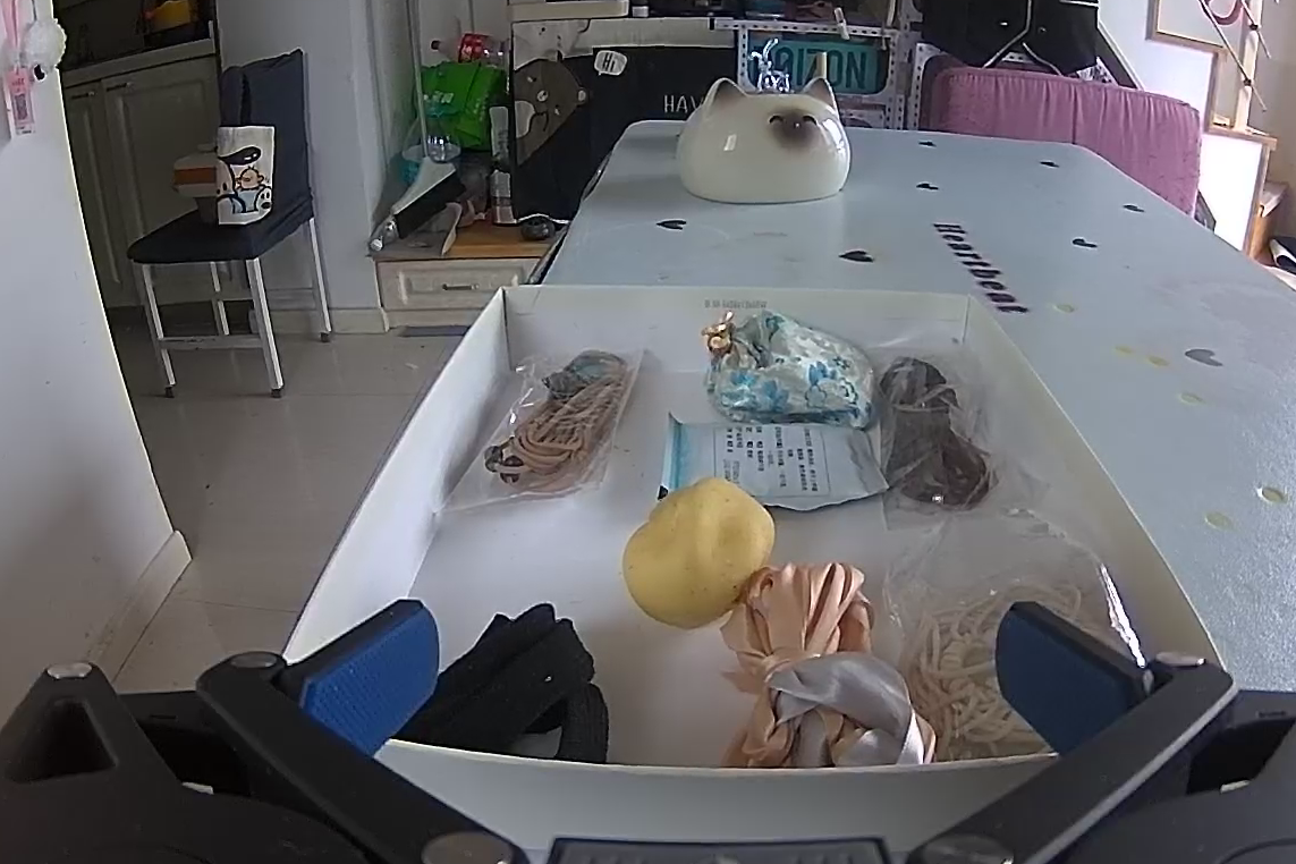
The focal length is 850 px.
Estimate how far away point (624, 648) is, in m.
0.29
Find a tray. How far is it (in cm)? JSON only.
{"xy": [491, 330], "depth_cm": 44.6}
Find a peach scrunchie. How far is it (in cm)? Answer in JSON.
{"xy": [812, 661], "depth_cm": 23.4}
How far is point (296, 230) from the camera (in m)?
2.13
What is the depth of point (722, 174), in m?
0.81
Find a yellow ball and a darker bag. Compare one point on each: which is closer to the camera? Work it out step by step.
Yellow ball: at (697, 548), depth ~ 27.5 cm
Darker bag: at (936, 434), depth ~ 39.6 cm
Compare the depths: 27.5 < 39.6
Answer: yellow ball
